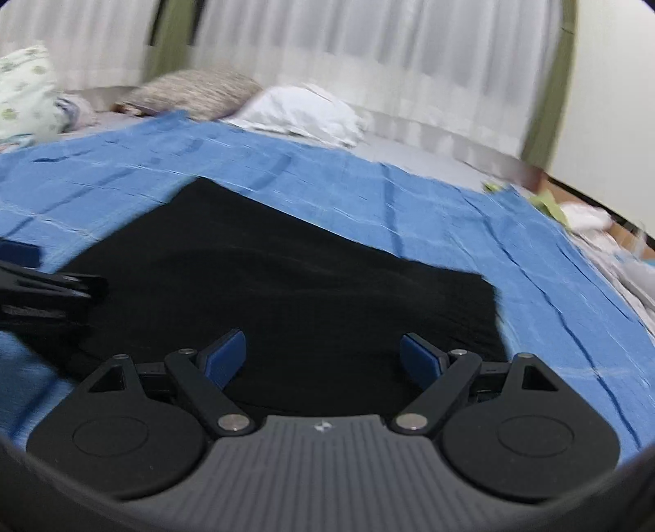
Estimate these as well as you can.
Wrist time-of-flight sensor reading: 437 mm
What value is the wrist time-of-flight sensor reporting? The wrist time-of-flight sensor is reporting 437 mm.
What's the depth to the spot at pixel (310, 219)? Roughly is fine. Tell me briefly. Close to 35 cm.
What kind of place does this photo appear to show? It looks like a bedroom, with a bed in front of curtained windows.
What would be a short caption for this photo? Gripper facing black fabric on a bed
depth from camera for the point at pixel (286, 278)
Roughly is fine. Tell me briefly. I'd estimate 21 cm.
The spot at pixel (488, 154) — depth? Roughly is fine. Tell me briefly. Close to 149 cm.
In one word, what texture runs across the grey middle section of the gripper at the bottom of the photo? Ribbed
